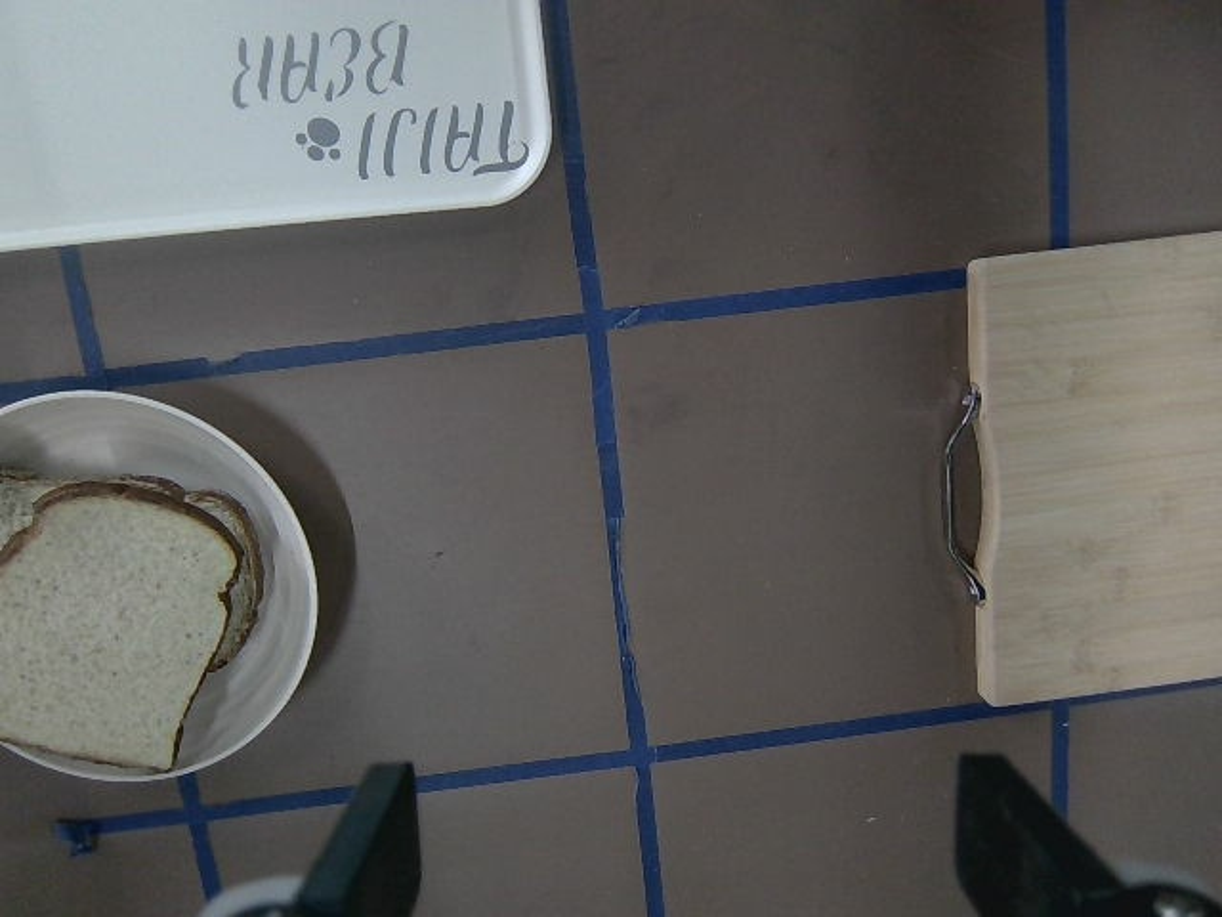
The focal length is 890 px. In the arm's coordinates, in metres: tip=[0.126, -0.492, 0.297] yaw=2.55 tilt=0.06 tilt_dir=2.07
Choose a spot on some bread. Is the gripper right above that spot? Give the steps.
Bread: pixel (121, 572)
Where the gripper would land: (608, 490)
Offset right in the image ≈ -0.228 m
Offset up in the image ≈ -0.023 m
Image right, in the arm's axes = (cos(yaw), sin(yaw)) = (cos(2.55), sin(2.55)) = (-0.830, 0.558)
Image up, in the arm's axes = (-sin(yaw), cos(yaw)) = (-0.558, -0.830)
Move = offset right * image right + offset up * image up = -0.228 * (-0.830, 0.558) + (-0.023) * (-0.558, -0.830) = (0.202, -0.108) m
Target = tip + move = (0.126, -0.492) + (0.202, -0.108) = (0.328, -0.600) m
Length of the move = sqrt(0.202^2 + (-0.108)^2) = 0.229 m
Lined up (within 0.02 m)? 0.229 >= 0.02, so no
